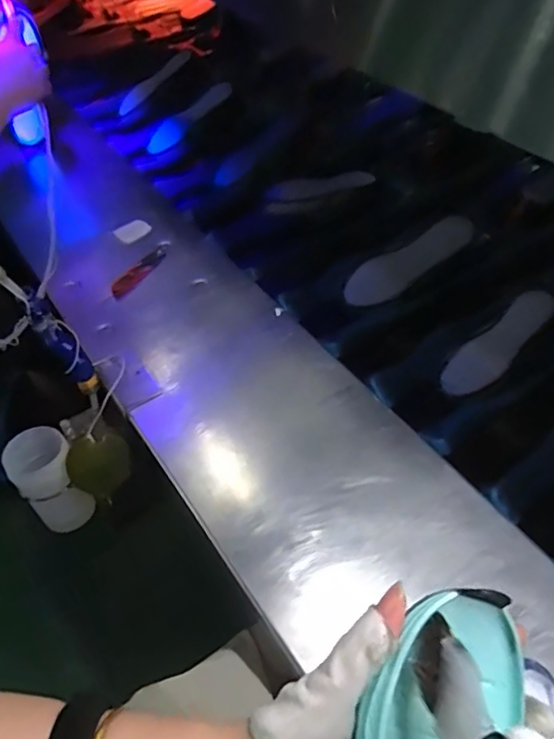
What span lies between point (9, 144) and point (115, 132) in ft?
0.83

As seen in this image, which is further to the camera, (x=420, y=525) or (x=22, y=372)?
(x=22, y=372)

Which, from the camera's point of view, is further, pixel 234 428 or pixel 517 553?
pixel 234 428

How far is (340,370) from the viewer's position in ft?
2.15

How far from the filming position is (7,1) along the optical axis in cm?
82.1

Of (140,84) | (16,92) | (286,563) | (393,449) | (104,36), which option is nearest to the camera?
(286,563)

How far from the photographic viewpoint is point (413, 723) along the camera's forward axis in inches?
10.52

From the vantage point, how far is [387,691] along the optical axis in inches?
10.26

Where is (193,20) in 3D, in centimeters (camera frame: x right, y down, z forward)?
(-21.1, -88.3, 145.5)

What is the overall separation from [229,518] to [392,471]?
0.17 metres

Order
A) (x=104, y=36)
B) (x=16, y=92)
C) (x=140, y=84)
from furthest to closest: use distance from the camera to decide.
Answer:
1. (x=104, y=36)
2. (x=140, y=84)
3. (x=16, y=92)

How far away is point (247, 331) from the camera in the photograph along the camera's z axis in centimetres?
70.8

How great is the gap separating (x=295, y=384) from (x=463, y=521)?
22.8cm

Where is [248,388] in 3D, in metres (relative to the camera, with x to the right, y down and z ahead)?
(-0.032, 0.022, 0.651)

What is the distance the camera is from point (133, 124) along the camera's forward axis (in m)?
1.18

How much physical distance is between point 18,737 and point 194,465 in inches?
12.69

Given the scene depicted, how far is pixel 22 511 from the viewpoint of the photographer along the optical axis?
4.186ft

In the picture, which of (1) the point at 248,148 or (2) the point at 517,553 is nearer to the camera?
(2) the point at 517,553

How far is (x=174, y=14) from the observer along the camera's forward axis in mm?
1541

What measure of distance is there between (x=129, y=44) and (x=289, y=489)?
1300 millimetres

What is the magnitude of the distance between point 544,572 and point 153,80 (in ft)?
3.83

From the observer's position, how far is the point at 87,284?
782mm

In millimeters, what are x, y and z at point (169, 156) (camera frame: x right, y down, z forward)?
(-199, -395, 1068)
